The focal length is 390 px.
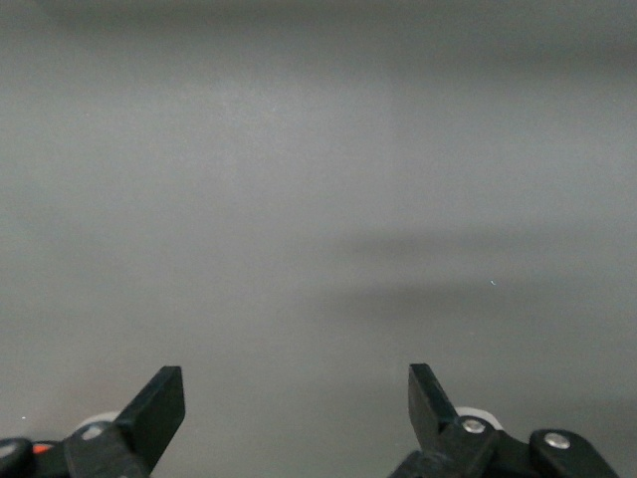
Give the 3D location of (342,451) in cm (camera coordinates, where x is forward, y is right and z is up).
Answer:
(58.8, 3.3, -32.0)

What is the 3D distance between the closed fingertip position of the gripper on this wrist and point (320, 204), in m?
0.37

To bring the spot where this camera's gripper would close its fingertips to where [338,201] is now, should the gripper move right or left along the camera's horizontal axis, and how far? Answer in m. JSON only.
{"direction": "right", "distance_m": 0.033}

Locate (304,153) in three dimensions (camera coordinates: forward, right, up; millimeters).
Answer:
(499, -23, 116)

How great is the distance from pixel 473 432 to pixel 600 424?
2.085 ft

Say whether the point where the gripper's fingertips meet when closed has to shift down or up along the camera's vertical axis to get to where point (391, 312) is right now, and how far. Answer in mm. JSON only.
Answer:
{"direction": "down", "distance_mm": 34}

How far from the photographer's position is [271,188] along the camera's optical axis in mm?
509

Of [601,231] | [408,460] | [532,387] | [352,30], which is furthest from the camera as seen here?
[532,387]

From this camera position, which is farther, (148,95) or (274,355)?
(274,355)

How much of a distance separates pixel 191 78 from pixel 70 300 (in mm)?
357

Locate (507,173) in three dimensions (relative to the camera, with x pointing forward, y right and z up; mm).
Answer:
(497, 240, 90)

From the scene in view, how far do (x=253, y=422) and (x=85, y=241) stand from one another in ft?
1.18

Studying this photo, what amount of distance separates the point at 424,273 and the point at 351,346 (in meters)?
0.15

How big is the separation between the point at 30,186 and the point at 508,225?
25.39 inches

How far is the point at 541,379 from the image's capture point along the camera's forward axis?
55.6 cm

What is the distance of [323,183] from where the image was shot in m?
0.51

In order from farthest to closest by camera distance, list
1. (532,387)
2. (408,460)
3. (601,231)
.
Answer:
(532,387)
(601,231)
(408,460)

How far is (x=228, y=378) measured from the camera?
568 mm

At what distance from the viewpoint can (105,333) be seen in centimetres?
55.9

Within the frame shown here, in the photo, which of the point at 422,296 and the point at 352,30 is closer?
the point at 352,30

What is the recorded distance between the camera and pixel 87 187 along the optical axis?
1.692ft

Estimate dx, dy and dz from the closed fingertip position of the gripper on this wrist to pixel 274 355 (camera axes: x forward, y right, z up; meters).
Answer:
(0.394, -0.058, -0.099)

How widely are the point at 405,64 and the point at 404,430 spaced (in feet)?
1.69

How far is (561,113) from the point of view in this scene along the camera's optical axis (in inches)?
18.92

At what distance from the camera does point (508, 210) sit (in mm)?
507

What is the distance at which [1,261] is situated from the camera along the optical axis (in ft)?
1.77

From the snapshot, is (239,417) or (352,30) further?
(239,417)
